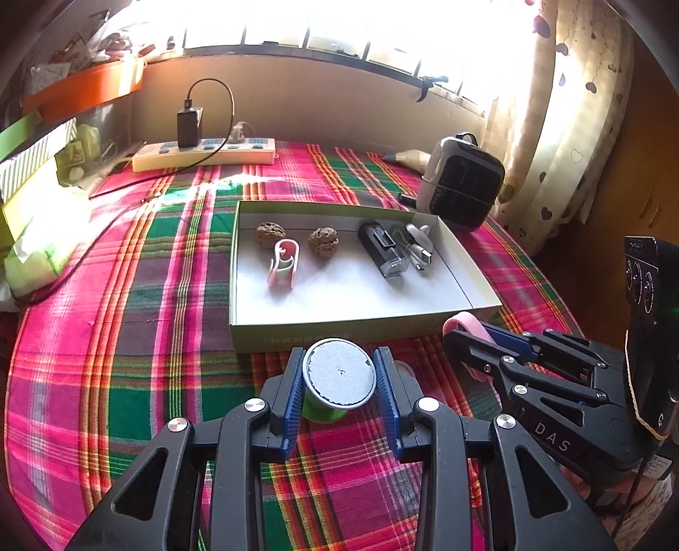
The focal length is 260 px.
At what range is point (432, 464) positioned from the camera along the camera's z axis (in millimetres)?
52

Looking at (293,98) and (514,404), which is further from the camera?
(293,98)

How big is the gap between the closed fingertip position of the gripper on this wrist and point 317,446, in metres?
0.067

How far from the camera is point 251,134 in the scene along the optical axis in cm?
49.1

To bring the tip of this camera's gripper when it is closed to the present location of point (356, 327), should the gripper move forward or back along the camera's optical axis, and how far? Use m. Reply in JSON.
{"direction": "forward", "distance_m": 0.045}

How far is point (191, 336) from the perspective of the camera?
169mm

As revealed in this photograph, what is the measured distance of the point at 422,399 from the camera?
0.079 metres

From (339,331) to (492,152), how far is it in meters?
0.616

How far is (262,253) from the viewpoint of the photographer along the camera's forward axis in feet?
0.785

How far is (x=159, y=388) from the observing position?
13.7 centimetres

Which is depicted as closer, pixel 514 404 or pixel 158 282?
pixel 514 404

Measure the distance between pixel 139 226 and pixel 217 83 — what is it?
0.409m

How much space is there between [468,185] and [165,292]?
0.382 meters

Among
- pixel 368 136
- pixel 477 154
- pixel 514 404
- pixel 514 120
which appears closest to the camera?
pixel 514 404

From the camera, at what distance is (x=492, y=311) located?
22.5cm

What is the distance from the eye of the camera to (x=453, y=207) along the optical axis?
1.115ft

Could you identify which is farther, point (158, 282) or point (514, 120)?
point (514, 120)

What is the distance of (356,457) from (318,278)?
15.3 centimetres

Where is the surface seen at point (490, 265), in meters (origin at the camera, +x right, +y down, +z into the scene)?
(0.223, -0.034, 0.338)

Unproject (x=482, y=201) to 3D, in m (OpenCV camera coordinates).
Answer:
(0.209, -0.127, 0.326)

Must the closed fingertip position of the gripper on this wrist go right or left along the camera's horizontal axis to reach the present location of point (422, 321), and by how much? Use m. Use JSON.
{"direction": "right", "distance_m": 0.064}

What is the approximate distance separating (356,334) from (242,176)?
290mm

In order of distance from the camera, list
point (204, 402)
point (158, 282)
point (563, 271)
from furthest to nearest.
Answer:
point (563, 271), point (158, 282), point (204, 402)

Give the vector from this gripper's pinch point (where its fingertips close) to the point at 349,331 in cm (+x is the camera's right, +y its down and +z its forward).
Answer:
(0.7, -0.6, 4.5)

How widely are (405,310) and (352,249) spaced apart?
0.087m

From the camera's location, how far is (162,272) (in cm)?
19.9

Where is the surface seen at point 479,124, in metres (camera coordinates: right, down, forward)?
(0.411, -0.480, 0.574)
